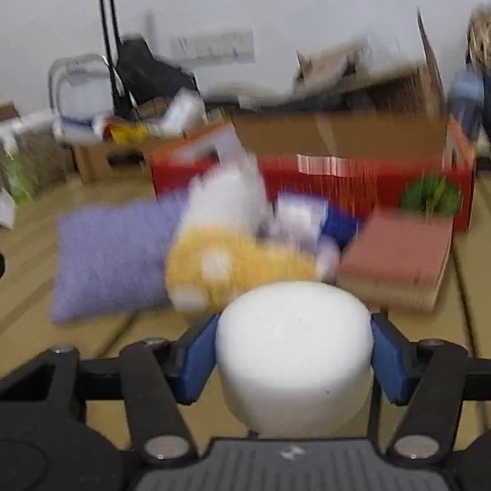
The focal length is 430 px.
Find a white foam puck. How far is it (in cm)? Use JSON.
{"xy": [296, 352], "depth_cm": 11.0}
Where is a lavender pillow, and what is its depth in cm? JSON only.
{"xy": [110, 261], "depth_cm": 28.9}
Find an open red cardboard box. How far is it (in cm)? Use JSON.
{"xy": [350, 176], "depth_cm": 37.8}
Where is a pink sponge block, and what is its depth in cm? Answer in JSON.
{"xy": [399, 267], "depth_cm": 27.7}
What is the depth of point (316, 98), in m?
0.638
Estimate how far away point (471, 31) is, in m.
0.887
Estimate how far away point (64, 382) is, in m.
0.072
